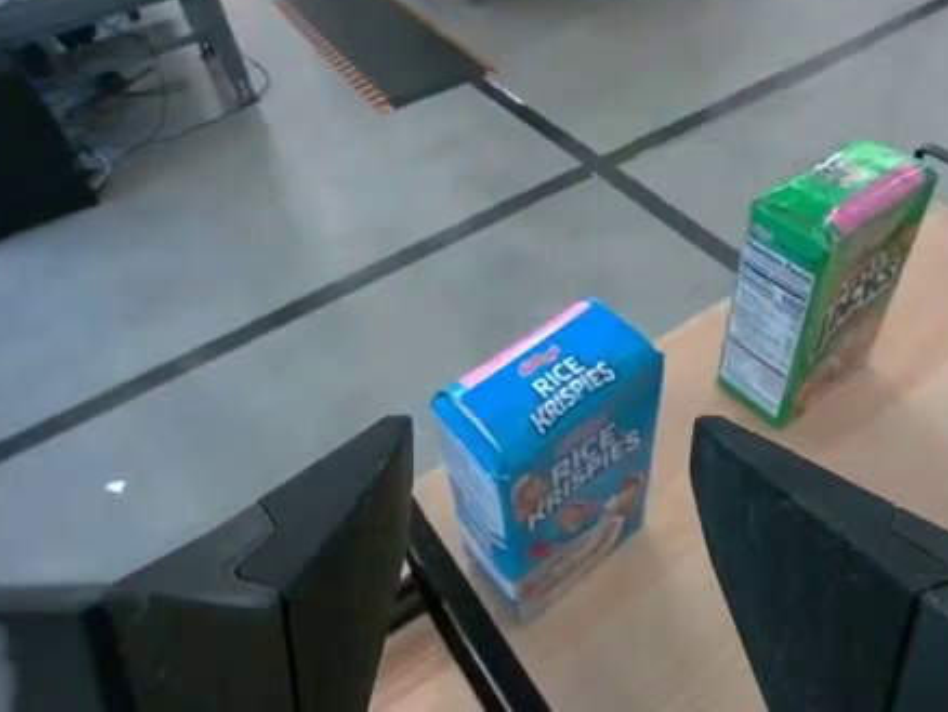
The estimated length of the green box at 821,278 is 13.7cm.
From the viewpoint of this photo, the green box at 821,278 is 27.9cm away.
